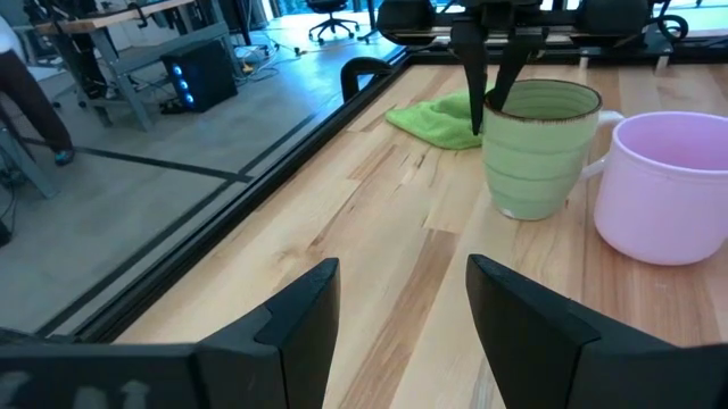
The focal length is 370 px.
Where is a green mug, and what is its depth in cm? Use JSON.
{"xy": [539, 132], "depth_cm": 27.0}
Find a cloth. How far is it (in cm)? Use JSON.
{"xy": [436, 119], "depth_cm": 47.5}
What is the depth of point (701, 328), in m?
0.235
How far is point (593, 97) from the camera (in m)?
0.287
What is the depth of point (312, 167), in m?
0.473
